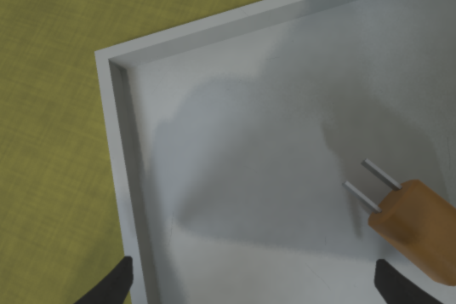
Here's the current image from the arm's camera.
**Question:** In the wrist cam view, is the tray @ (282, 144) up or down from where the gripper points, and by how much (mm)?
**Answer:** up: 42 millimetres

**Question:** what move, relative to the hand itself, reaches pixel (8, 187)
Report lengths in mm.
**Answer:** left: 129 millimetres, then up: 17 millimetres, then forward: 51 millimetres

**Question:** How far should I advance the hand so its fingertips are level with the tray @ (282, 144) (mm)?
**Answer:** 40 millimetres

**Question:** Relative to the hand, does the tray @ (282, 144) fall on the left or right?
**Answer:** right

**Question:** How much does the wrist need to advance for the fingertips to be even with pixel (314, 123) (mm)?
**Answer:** 42 millimetres

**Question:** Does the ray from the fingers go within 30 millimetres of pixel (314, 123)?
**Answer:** no

